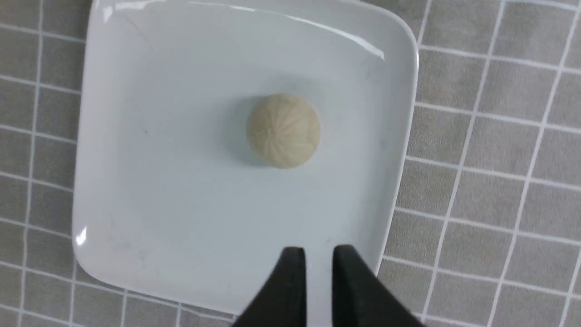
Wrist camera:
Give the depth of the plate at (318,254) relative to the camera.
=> It's roughly 32.2 cm from the lens.
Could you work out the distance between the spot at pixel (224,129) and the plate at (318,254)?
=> Around 12.2 cm, point to point.
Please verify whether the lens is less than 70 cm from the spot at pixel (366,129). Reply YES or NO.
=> YES
